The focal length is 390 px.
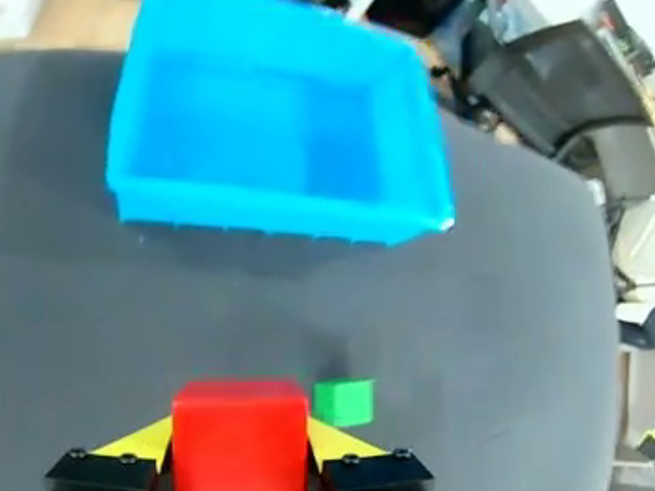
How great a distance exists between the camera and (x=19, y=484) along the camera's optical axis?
15.6 centimetres

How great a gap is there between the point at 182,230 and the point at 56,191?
0.095m

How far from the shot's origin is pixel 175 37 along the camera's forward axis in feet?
0.864

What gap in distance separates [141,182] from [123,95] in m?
0.057

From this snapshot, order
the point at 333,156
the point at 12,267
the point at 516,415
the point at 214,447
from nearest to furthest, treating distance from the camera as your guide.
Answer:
the point at 214,447 → the point at 12,267 → the point at 333,156 → the point at 516,415

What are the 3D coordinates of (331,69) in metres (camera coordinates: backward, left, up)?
(-0.330, -0.010, 0.158)

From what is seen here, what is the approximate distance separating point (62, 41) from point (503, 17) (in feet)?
5.483

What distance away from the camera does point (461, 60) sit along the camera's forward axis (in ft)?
3.794

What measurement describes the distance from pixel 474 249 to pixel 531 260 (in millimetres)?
114

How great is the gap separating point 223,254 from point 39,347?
0.140 meters

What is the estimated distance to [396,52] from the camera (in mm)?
311

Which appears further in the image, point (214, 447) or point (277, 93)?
point (277, 93)

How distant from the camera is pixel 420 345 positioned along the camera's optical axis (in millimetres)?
326

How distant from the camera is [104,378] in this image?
206mm

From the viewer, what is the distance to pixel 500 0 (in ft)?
4.415

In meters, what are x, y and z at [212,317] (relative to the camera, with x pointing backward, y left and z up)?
(-0.249, 0.076, -0.048)

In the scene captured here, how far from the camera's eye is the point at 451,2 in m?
1.385

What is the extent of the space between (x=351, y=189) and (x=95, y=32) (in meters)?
1.220

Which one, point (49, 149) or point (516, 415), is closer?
point (49, 149)

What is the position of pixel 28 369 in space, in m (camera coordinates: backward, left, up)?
(-0.181, 0.182, -0.077)

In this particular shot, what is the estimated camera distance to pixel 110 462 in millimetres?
75

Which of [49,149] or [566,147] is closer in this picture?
[49,149]

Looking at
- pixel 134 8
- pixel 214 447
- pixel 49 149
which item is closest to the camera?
pixel 214 447
